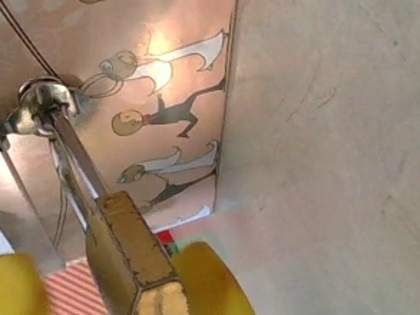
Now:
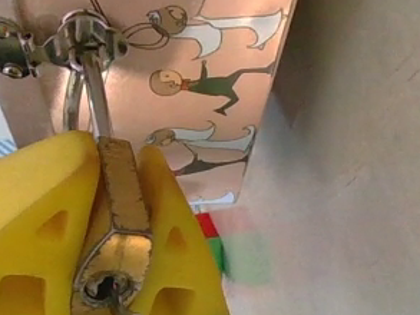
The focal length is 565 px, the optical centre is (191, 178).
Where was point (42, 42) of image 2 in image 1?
moved
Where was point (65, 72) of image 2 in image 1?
moved
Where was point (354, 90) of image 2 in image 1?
[249, 122]
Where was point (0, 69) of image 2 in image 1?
moved
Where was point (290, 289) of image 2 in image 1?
hidden
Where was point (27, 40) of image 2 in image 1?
moved
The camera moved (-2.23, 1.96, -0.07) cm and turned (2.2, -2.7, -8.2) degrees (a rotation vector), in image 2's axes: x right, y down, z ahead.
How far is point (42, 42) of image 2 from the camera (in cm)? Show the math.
Same point in image 1: it moved, so can't triangulate
Estimated depth ≈ 14.6 cm
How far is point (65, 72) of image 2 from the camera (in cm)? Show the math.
Same point in image 1: it moved, so can't triangulate
Estimated depth ≈ 15.2 cm
